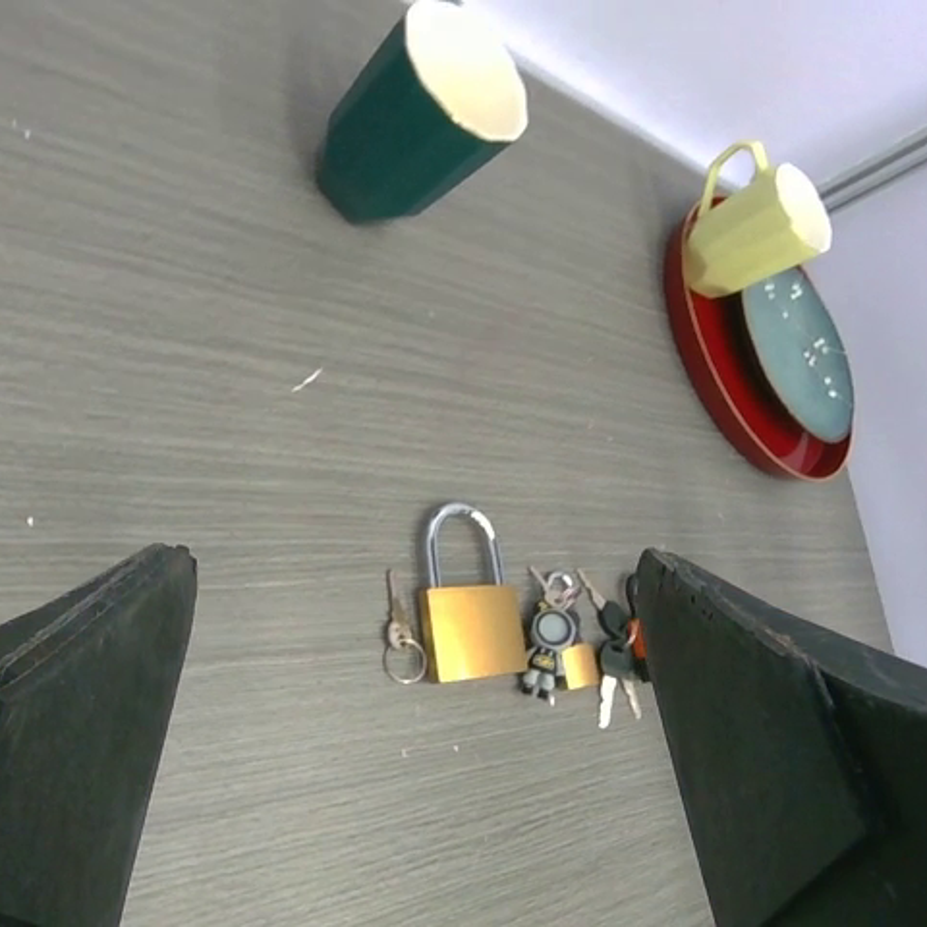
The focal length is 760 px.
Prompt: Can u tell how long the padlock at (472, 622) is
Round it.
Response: 10 centimetres.

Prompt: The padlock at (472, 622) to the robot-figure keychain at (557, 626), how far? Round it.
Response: 6 centimetres.

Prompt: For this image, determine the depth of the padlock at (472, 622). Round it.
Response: 41 centimetres.

